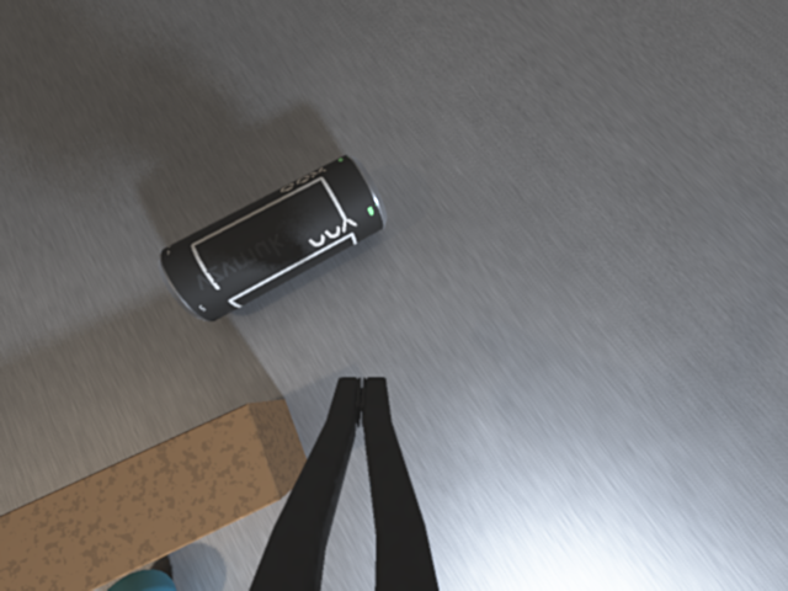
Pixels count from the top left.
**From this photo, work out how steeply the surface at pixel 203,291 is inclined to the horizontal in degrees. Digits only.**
42

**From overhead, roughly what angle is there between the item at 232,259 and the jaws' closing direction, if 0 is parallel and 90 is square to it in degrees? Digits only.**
30

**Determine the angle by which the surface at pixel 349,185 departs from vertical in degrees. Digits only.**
79

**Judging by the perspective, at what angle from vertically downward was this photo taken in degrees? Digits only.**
14

